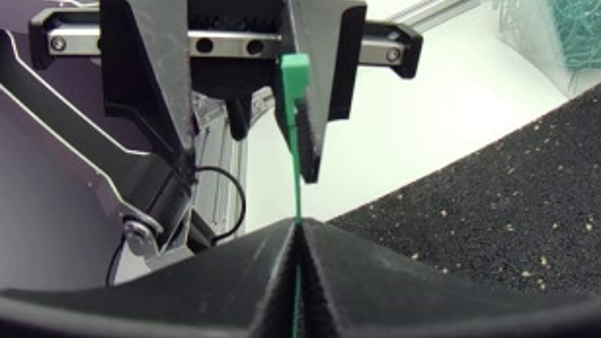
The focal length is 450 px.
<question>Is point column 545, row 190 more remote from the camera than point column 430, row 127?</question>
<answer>Nope.</answer>
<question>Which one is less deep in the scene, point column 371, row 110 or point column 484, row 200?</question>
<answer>point column 484, row 200</answer>
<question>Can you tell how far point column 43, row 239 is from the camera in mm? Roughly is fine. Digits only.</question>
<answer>1487</answer>
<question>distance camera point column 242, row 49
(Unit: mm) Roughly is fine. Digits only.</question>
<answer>169</answer>
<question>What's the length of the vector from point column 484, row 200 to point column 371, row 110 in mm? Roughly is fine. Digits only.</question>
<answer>267</answer>
